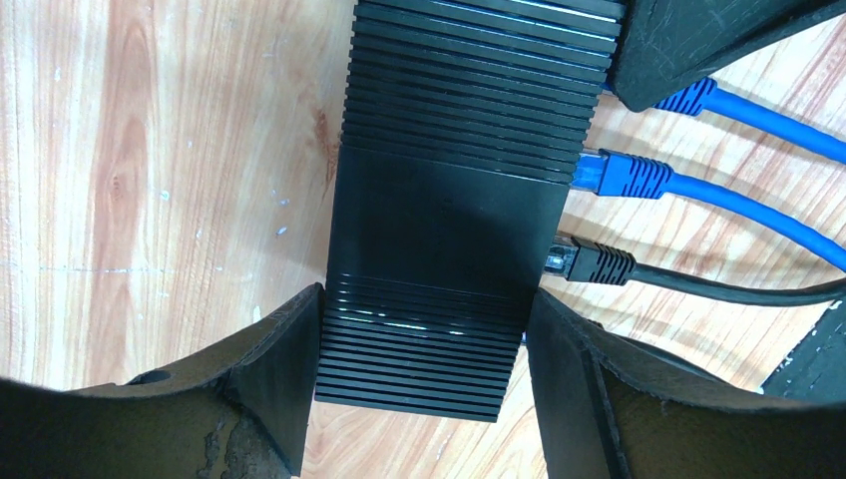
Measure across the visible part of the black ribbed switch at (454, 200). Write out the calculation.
Real size ≈ 6.4 cm
Endpoints: (336, 188), (561, 211)
Size in pixels = sqrt((561 - 336)^2 + (211 - 188)^2) = 226 px
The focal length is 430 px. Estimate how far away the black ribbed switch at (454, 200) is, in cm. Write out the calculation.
Distance from the camera = focal length * real size / size in pixels = 430 * 6.4 / 226 = 12.2 cm
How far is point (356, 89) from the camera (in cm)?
11.0
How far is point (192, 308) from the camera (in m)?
0.164
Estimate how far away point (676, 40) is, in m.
0.102
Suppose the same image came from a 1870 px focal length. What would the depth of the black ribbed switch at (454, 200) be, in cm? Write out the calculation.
Distance from the camera = focal length * real size / size in pixels = 1870 * 6.4 / 226 = 53.0 cm
